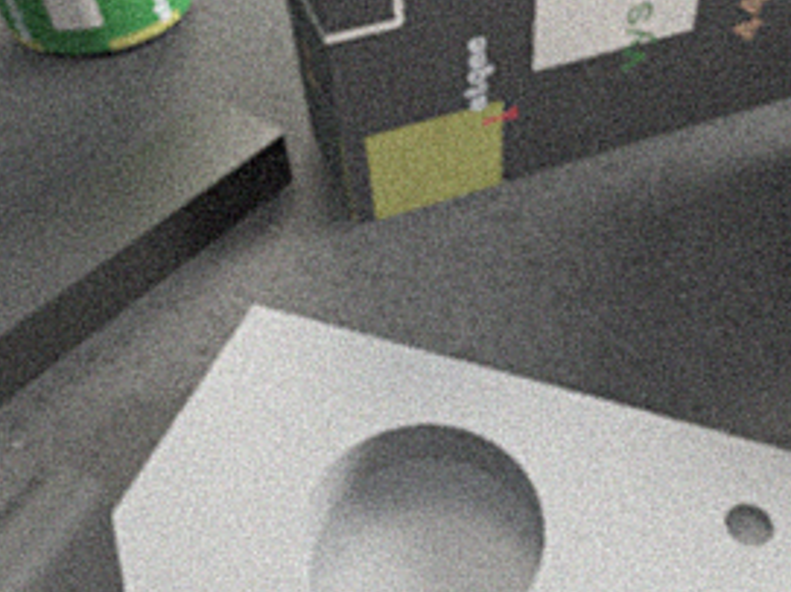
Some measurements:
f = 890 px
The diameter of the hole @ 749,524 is 0.7 centimetres.
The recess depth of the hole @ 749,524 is 0.4 centimetres.
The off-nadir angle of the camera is 41 degrees.
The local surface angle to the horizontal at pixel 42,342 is 90 degrees.
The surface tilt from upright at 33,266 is 90 degrees.
